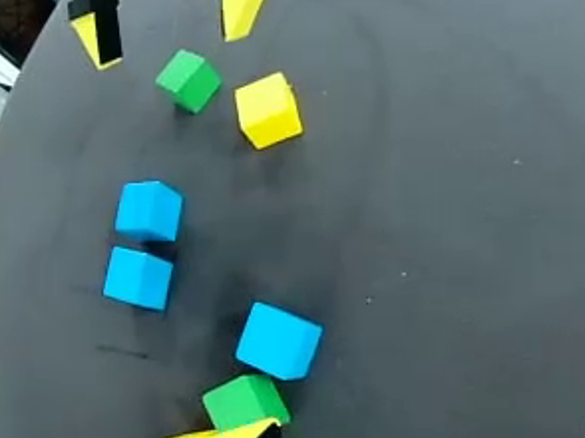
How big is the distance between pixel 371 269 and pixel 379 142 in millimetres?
77

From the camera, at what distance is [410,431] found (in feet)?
0.62

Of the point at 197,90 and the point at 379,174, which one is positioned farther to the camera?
the point at 197,90

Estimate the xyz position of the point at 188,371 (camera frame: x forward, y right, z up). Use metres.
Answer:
(0.241, -0.069, -0.088)

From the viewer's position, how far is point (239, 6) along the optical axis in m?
0.18

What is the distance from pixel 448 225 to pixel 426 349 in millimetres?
68

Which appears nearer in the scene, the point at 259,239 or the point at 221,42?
the point at 259,239

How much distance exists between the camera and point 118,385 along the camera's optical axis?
10.08 inches

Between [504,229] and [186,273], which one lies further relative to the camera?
[186,273]

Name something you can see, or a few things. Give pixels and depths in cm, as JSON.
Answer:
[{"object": "green cube", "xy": [249, 403], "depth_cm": 19.3}, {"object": "blue cube", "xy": [279, 343], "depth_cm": 19.7}]

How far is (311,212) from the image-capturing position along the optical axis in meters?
0.24

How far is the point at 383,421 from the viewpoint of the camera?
19.6cm

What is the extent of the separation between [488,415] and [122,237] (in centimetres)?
26.2

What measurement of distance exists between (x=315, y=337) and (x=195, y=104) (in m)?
0.18

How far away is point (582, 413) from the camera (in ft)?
0.53

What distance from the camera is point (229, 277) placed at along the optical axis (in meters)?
0.25

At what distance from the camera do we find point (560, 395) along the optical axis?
16.9cm

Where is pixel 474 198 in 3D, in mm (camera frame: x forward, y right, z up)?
(216, 99, 13)
